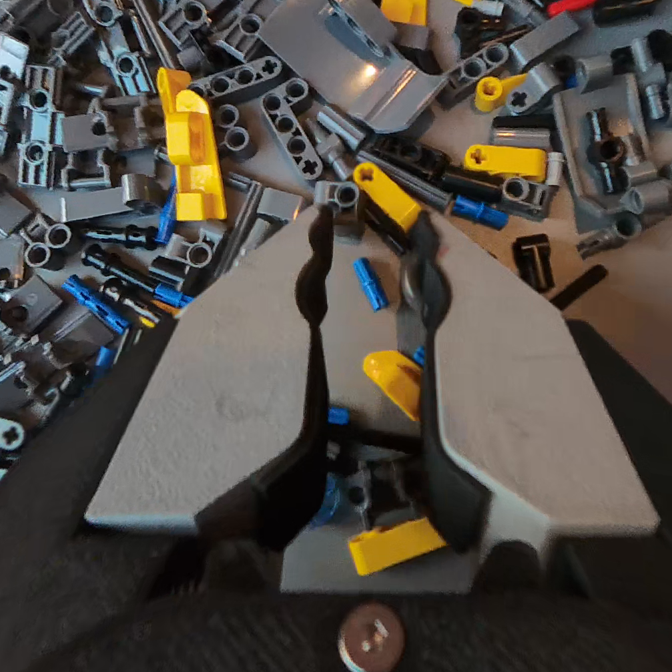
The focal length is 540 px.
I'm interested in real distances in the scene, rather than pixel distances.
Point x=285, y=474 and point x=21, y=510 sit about 1.2in from each other.
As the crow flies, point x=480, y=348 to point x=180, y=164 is 4.4in.
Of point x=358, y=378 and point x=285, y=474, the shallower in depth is point x=285, y=474.
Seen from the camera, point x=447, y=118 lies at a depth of 6.1in.
